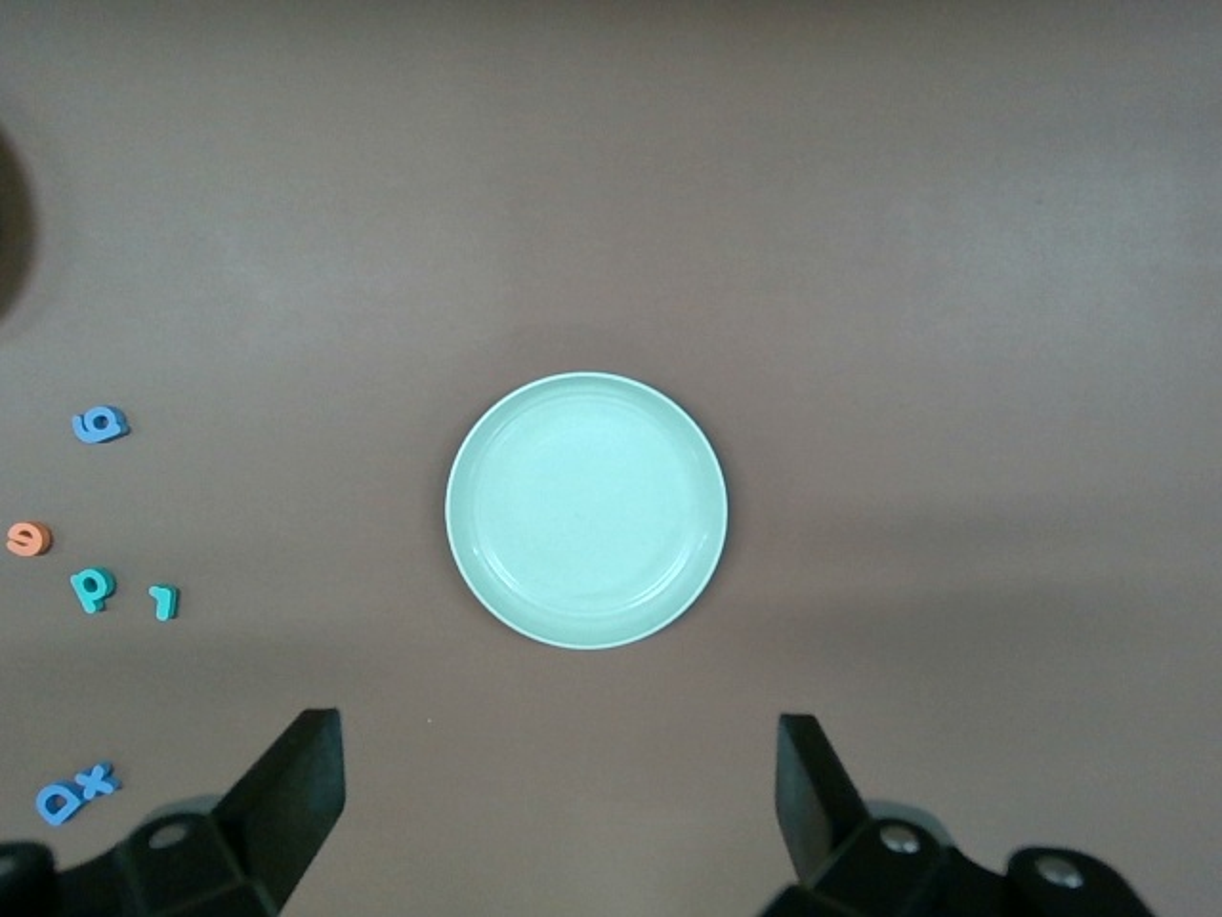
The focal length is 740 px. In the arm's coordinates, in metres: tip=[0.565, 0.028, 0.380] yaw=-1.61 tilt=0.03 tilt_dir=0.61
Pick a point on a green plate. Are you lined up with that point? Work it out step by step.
Green plate: at (587, 511)
Spot straight below the gripper: (605, 495)
Gap right in the picture ≈ -0.013 m
Gap up in the picture ≈ -0.012 m
Picture right, in the arm's axes = (cos(yaw), sin(yaw)) = (cos(-1.61), sin(-1.61)) = (-0.039, -0.999)
Picture up, in the arm's axes = (-sin(yaw), cos(yaw)) = (0.999, -0.039)
Move = gap right × picture right + gap up × picture up = -0.013 × (-0.039, -0.999) + (-0.012) × (0.999, -0.039) = (-0.011, 0.013) m
Target = tip + move = (0.565, 0.028) + (-0.011, 0.013) = (0.554, 0.041) m
Distance to move = √((-0.011)² + 0.013²) = 0.017 m
Lined up (within 0.02 m)? 0.017 < 0.02, so yes
